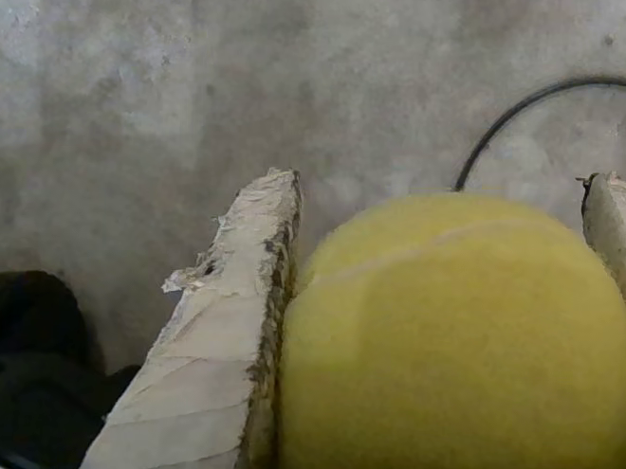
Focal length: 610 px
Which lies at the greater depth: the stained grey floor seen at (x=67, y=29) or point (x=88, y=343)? Point (x=88, y=343).
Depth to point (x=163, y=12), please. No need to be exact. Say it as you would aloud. Four hundred sixty-seven millimetres.
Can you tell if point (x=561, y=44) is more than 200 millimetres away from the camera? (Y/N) Y.
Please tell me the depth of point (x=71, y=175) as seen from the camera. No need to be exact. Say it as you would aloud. Five hundred twenty millimetres.
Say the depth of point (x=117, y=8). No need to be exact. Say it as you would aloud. Four hundred seventy-two millimetres.
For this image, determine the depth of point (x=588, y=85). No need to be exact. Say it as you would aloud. Four hundred thirty millimetres.
